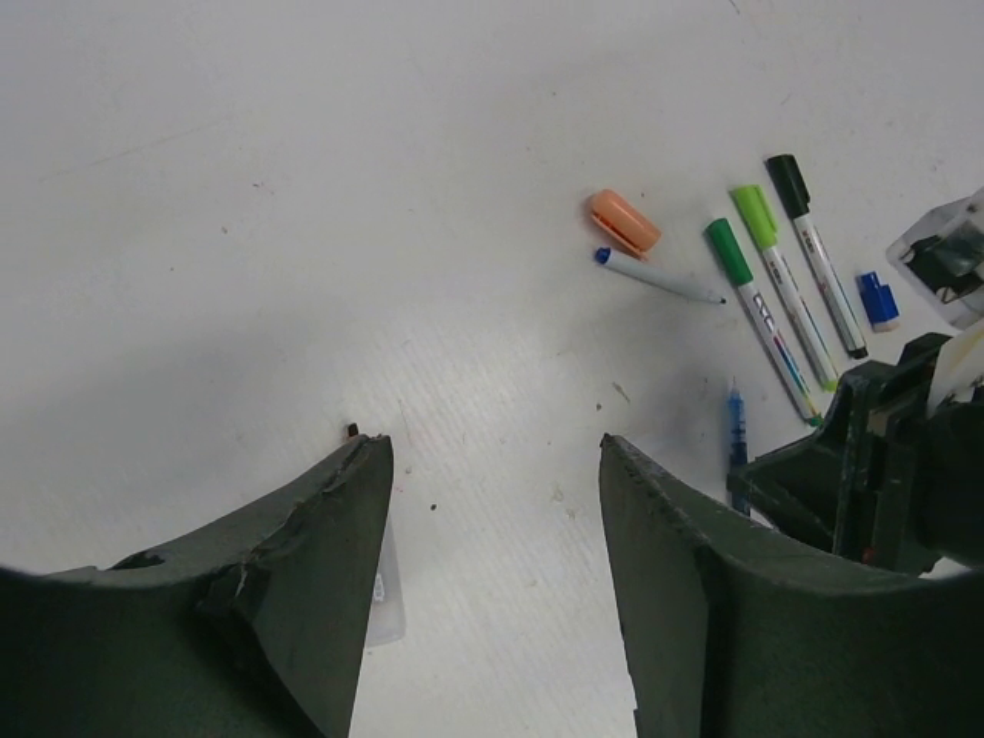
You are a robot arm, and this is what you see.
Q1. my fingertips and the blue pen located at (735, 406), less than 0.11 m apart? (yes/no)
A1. No.

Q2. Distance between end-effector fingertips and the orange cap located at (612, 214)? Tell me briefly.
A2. 0.215 m in a straight line.

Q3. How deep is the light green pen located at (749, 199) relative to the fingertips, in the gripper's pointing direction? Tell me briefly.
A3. 0.236 m more.

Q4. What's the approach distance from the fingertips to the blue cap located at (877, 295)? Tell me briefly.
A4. Roughly 0.209 m ahead of the tips.

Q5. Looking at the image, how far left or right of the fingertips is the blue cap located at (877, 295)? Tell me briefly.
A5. Maybe 0.247 m to the right.

